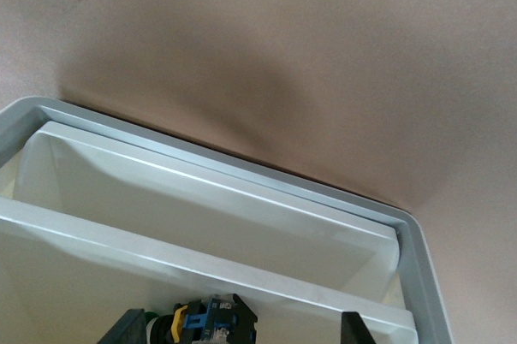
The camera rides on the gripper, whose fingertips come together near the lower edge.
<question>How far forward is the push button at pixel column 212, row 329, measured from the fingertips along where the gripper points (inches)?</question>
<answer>roughly 1.0 inches</answer>
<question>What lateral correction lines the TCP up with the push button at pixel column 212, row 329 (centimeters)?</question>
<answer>left 2.0 centimeters</answer>
